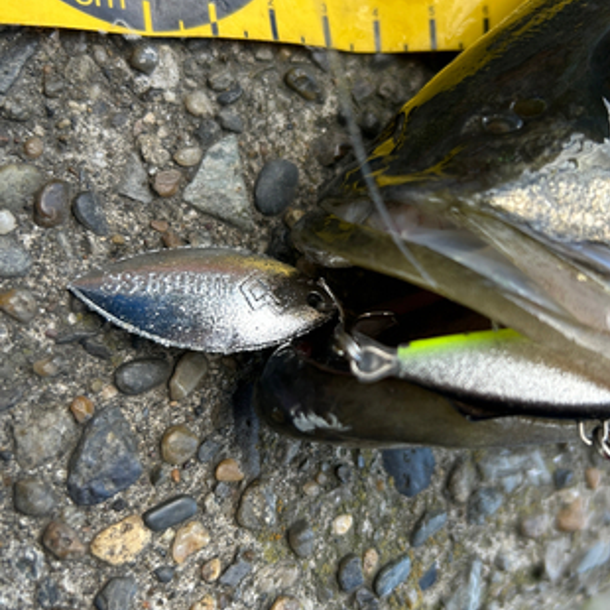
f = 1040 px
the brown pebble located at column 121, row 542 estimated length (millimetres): 11
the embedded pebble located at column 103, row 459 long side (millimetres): 18
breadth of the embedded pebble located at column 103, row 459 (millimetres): 13
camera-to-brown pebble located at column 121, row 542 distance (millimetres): 195
